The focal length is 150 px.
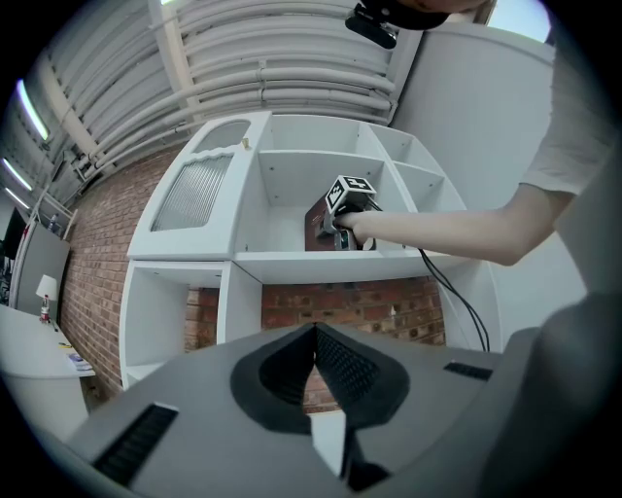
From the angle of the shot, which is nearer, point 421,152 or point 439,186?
point 439,186

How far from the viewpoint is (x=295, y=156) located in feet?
1.255

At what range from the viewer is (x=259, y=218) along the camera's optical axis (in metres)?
0.416

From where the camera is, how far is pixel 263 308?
0.495 m

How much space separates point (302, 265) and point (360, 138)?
62.8 cm

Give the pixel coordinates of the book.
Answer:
(313, 216)

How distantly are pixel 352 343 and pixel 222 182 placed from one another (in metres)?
0.381

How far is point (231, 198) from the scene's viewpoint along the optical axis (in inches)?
10.49

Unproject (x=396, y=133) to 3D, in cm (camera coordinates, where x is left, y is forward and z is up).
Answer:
(-40.6, 54.3, 55.6)

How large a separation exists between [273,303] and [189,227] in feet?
1.226

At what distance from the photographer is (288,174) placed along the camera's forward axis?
1.443ft

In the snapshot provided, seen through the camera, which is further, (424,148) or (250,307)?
(424,148)

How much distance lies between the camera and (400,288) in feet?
1.826

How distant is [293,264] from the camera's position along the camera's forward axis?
27.6 cm

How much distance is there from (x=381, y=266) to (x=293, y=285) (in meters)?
0.328

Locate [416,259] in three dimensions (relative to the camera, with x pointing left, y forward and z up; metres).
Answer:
(-0.241, 0.297, -0.024)

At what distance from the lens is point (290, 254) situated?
0.846 feet

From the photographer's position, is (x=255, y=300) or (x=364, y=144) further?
(x=364, y=144)
